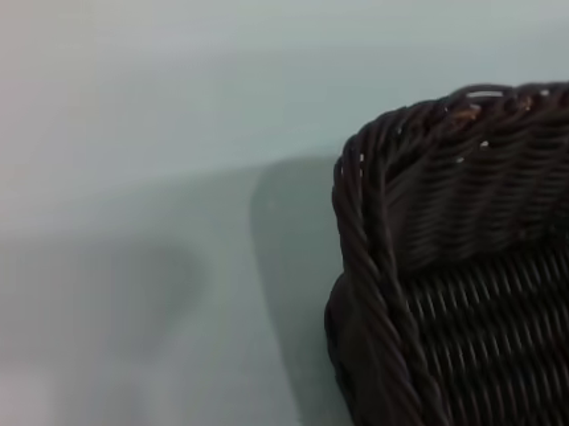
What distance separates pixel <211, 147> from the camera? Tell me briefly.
Looks like 37.2 cm.
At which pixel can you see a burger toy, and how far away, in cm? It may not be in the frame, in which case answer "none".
none
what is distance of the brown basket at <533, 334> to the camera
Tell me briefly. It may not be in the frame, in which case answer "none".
Approximately 36.0 cm.
